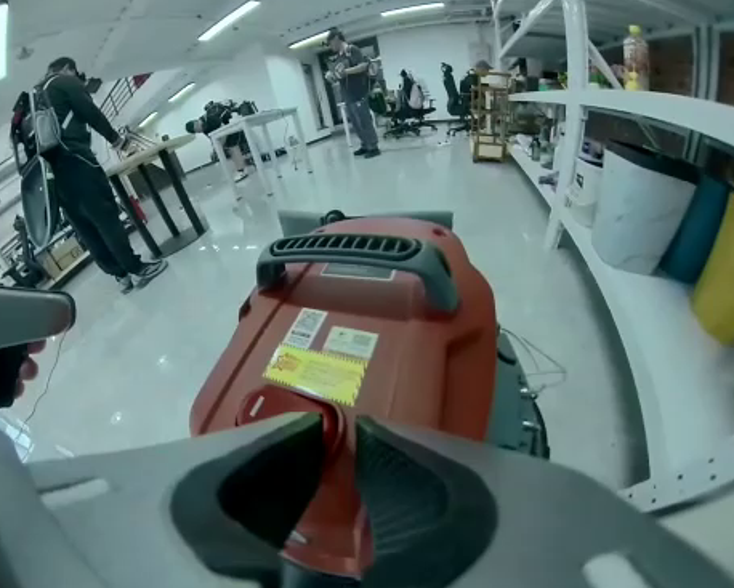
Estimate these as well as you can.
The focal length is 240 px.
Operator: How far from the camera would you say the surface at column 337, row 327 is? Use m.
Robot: 0.152m
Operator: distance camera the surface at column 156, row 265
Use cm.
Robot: 126.9cm
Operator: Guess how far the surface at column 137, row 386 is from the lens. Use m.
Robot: 0.614m
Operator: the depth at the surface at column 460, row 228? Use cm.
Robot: 110.6cm
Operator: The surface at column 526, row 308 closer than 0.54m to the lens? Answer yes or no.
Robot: no
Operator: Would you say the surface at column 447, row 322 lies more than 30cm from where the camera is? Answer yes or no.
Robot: no
